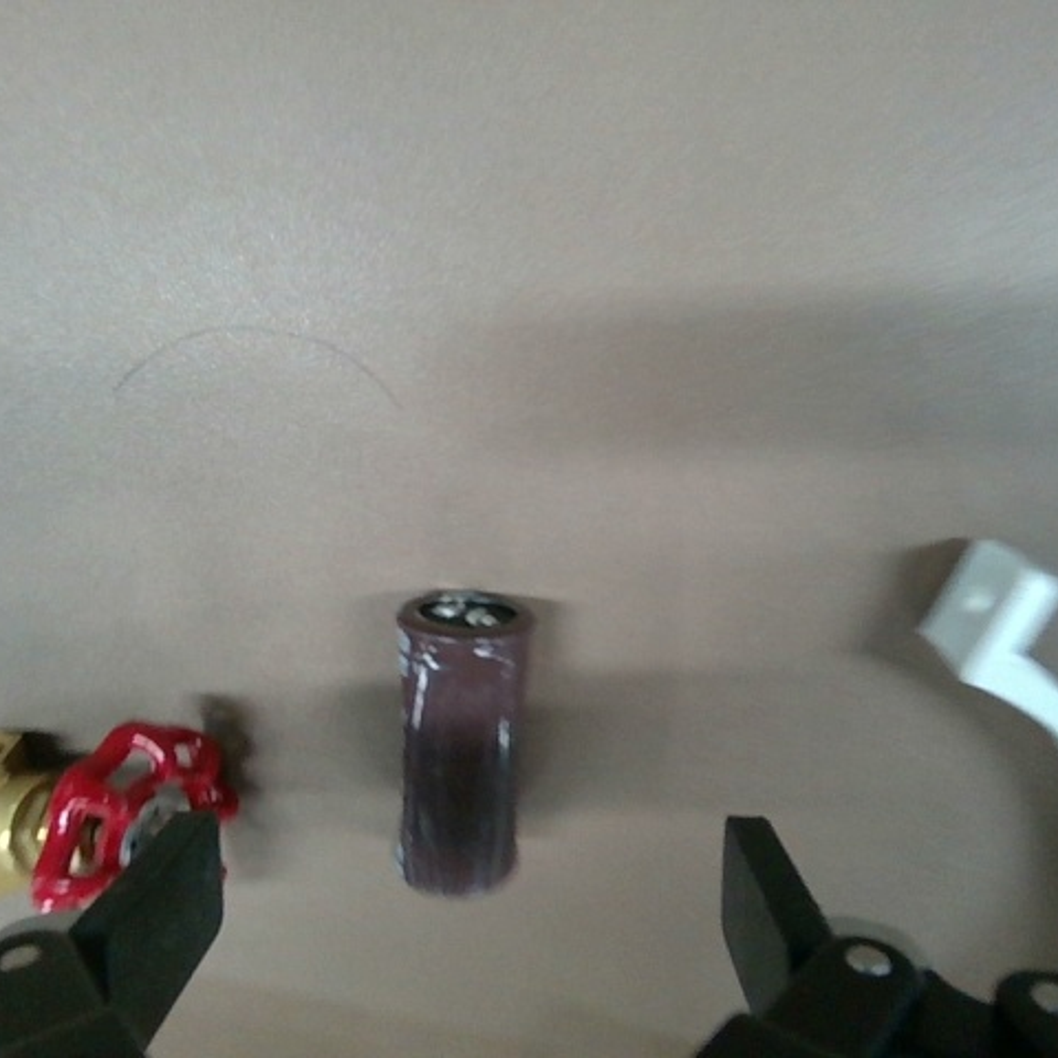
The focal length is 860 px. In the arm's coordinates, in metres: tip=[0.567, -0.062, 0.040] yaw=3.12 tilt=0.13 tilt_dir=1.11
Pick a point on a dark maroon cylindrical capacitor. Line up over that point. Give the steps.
Dark maroon cylindrical capacitor: at (463, 739)
Spot straight below the gripper: (481, 810)
Offset right in the image ≈ -0.003 m
Offset up in the image ≈ 0.016 m
Image right, in the arm's axes = (cos(yaw), sin(yaw)) = (cos(3.12), sin(3.12)) = (-1.000, 0.022)
Image up, in the arm's axes = (-sin(yaw), cos(yaw)) = (-0.022, -1.000)
Move = offset right × image right + offset up × image up = -0.003 × (-1.000, 0.022) + 0.016 × (-0.022, -1.000) = (0.003, -0.016) m
Goal = tip + move = (0.567, -0.062) + (0.003, -0.016) = (0.570, -0.078) m
Distance to move = √(0.003² + (-0.016)²) = 0.016 m
Lined up to begin with (within 0.02 m)? 0.016 < 0.02, so yes
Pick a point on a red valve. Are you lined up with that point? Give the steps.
Red valve: at (58, 803)
Spot straight below the gripper: (481, 810)
Offset right in the image ≈ -0.082 m
Offset up in the image ≈ 0.010 m
Image right, in the arm's axes = (cos(yaw), sin(yaw)) = (cos(3.12), sin(3.12)) = (-1.000, 0.022)
Image up, in the arm's axes = (-sin(yaw), cos(yaw)) = (-0.022, -1.000)
Move = offset right × image right + offset up × image up = -0.082 × (-1.000, 0.022) + 0.010 × (-0.022, -1.000) = (0.082, -0.012) m
Goal = tip + move = (0.567, -0.062) + (0.082, -0.012) = (0.649, -0.074) m
Distance to move = √(0.082² + (-0.012)²) = 0.083 m
Lined up (within 0.02 m)? 0.083 ≥ 0.02, so no
